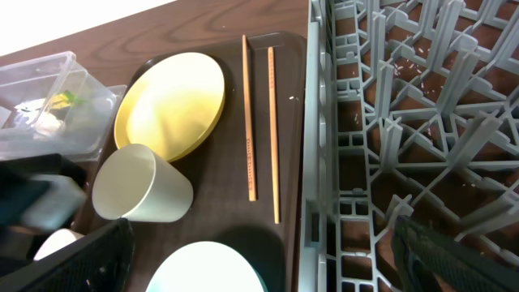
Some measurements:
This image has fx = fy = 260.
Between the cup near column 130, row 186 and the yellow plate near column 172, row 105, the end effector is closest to the cup.
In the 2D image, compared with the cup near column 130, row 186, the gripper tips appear lower.
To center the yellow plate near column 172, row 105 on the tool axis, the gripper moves 13.0 cm to the left and 4.0 cm down.
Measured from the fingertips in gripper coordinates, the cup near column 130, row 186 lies 13.3 cm to the left, 8.3 cm down and 15.8 cm forward.
